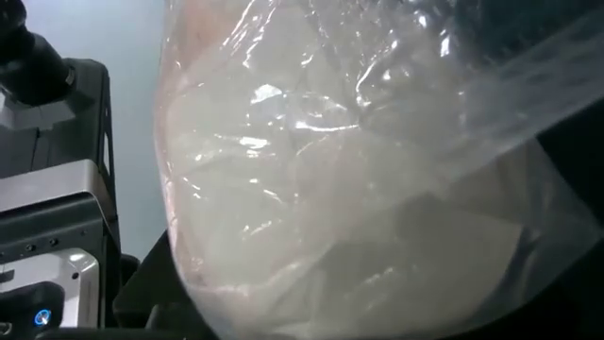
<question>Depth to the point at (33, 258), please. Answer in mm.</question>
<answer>349</answer>
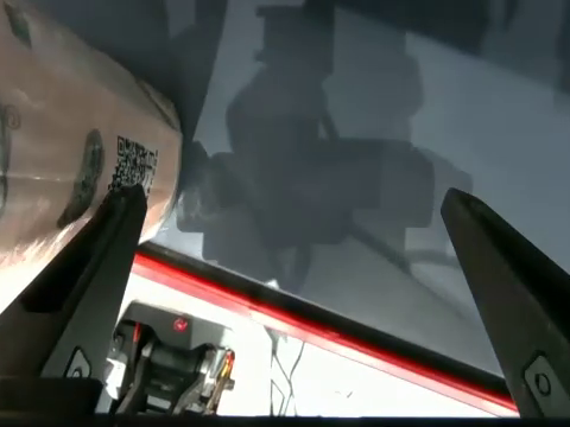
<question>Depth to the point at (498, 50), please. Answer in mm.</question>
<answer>188</answer>
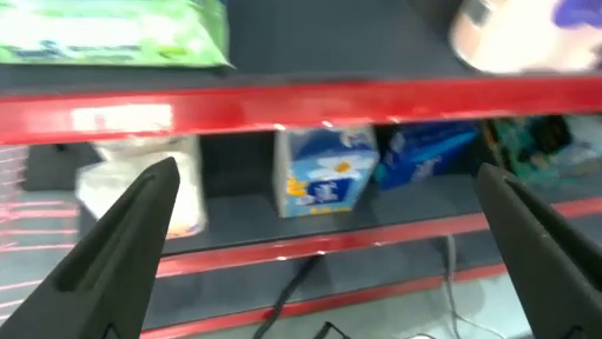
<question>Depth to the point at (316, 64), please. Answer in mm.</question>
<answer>357</answer>
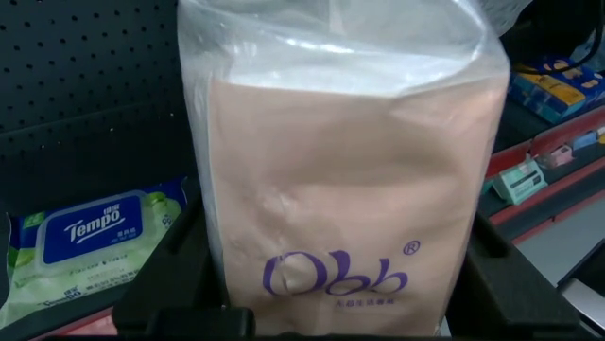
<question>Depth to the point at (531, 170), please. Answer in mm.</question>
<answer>1001</answer>
